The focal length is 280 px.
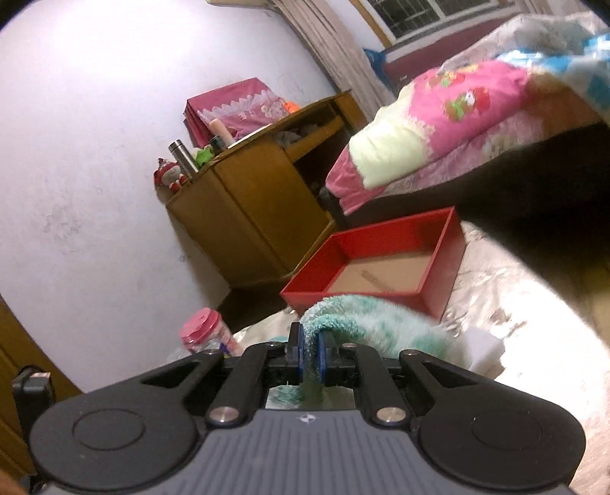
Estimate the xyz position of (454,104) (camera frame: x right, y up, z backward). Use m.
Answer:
(0.284, 0.305, -0.425)

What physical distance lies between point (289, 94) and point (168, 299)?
1774 millimetres

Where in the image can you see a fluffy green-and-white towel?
(365, 316)

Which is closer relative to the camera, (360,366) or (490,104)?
(360,366)

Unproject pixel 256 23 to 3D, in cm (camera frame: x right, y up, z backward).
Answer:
(-44.5, 213.8, -181.8)

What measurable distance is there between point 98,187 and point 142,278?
0.447 meters

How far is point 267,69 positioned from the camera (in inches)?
71.84

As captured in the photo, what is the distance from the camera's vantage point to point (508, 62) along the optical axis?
35.7 centimetres

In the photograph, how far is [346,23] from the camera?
2096 mm

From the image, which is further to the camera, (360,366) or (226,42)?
(226,42)

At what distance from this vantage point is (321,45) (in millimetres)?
2179

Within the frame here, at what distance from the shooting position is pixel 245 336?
0.571 metres

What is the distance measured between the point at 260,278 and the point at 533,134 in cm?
103.2

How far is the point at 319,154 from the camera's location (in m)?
1.448

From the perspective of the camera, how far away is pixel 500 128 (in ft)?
1.314

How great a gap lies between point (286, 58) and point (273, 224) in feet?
6.413

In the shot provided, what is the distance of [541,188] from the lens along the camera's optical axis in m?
0.403

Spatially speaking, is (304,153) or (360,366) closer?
(360,366)
